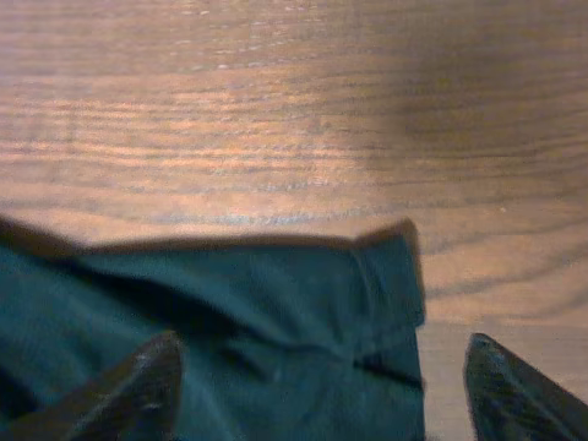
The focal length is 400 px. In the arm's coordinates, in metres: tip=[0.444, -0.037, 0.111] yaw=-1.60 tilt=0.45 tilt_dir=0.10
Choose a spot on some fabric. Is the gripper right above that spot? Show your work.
Fabric: pixel (293, 317)
Going straight down, the gripper lands at: (338, 286)
Offset right in the image ≈ -0.025 m
Offset up in the image ≈ -0.017 m
Image right, in the arm's axes = (cos(yaw), sin(yaw)) = (cos(-1.60), sin(-1.60)) = (-0.029, -1.000)
Image up, in the arm's axes = (-sin(yaw), cos(yaw)) = (1.000, -0.029)
Move = offset right × image right + offset up × image up = -0.025 × (-0.029, -1.000) + (-0.017) × (1.000, -0.029) = (-0.016, 0.025) m
Target = tip + move = (0.444, -0.037) + (-0.016, 0.025) = (0.428, -0.012) m
Length of the move = √((-0.016)² + 0.025²) = 0.030 m
Lined up (within 0.02 m)? 0.030 ≥ 0.02, so no
